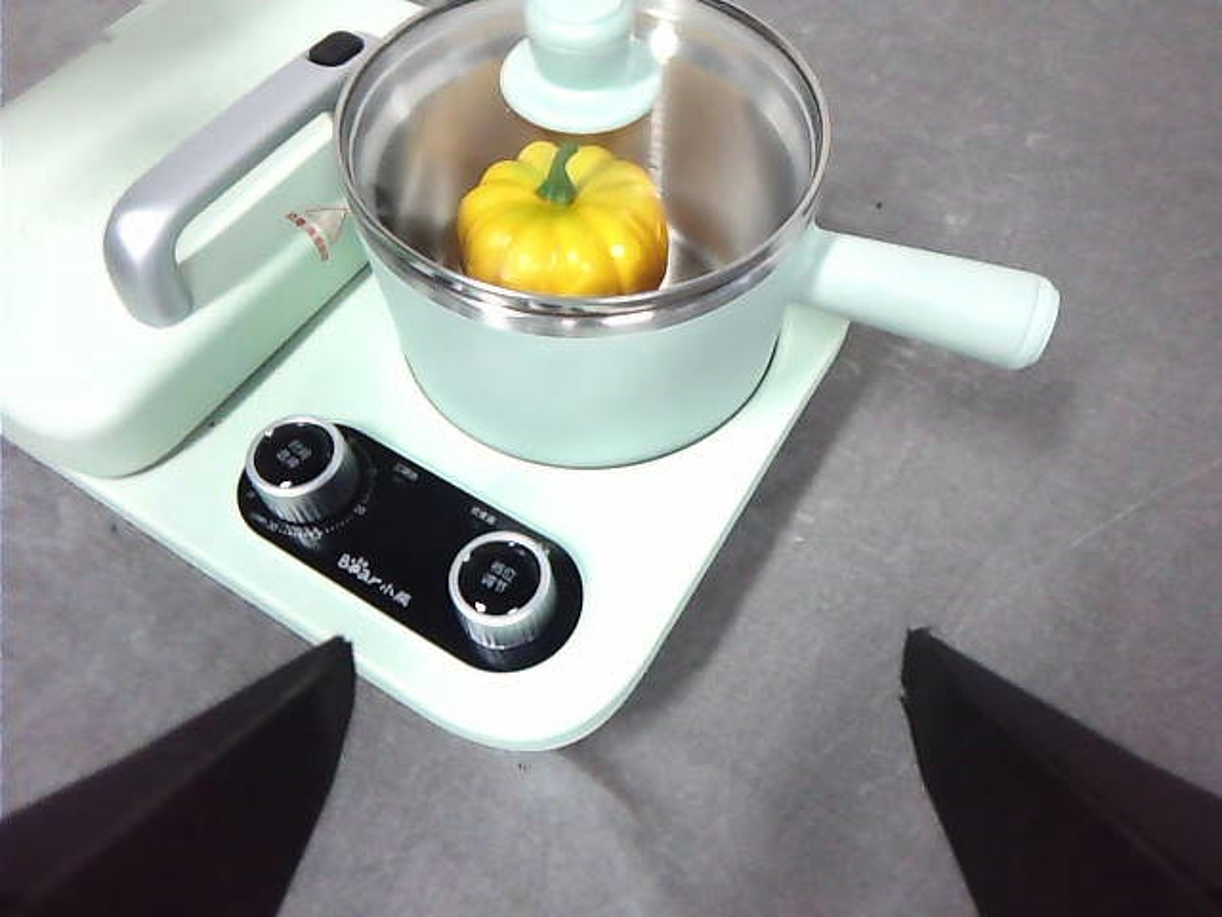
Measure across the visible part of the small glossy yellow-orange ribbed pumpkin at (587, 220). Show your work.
True size ≈ 7.9 cm
Endpoints: (458, 211), (667, 227)
Apparent size = sqrt((667 - 458)^2 + (227 - 211)^2) = 210 px
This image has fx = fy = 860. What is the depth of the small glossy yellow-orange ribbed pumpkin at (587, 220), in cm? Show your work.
Depth = focal length * true size / apparent size = 860 * 7.9 / 210 = 32.4 cm
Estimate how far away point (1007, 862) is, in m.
0.094
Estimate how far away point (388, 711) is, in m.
0.326
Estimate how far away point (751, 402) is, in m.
0.334
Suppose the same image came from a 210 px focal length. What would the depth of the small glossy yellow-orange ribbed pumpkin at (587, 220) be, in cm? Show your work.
Depth = focal length * true size / apparent size = 210 * 7.9 / 210 = 7.9 cm
